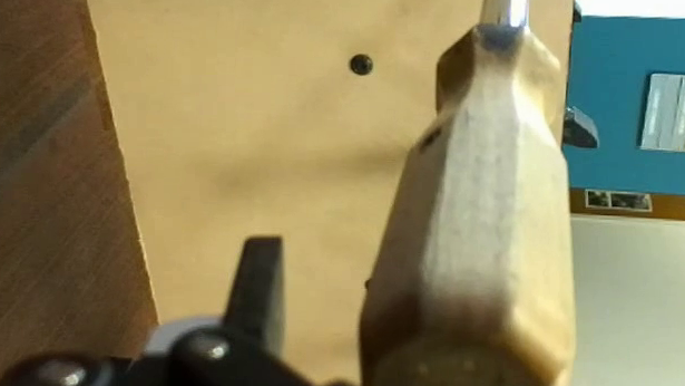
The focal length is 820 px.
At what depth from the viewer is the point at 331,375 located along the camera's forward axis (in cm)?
65.7

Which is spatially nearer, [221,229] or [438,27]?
[438,27]

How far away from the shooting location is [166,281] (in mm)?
637

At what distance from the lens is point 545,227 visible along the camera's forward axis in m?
0.150

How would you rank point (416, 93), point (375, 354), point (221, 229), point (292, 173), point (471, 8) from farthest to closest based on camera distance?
point (221, 229), point (292, 173), point (416, 93), point (471, 8), point (375, 354)

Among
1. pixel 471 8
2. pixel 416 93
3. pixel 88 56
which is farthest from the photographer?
pixel 88 56

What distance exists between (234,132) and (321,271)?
12.4 cm

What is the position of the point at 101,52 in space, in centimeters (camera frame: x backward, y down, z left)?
(-53.4, -9.2, 15.7)

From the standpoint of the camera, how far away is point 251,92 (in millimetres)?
525

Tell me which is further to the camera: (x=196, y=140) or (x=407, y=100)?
(x=196, y=140)

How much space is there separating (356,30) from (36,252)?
1231 millimetres

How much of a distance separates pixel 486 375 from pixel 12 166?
146.5cm

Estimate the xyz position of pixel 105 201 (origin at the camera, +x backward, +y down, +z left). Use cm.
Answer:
(-181.4, 1.8, 52.4)

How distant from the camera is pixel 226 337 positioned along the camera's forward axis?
0.119m

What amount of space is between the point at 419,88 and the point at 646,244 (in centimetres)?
409.7

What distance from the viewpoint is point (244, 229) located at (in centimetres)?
59.0

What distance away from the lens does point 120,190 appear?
188.2cm

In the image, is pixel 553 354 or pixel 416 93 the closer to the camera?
pixel 553 354

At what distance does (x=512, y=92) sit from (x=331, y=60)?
12.24 inches

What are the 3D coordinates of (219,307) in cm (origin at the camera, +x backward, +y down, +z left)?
(-64.1, 8.9, 9.6)

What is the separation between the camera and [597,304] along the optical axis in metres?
3.916

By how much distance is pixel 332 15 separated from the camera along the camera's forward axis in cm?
48.4

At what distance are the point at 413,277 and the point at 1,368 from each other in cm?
150.1
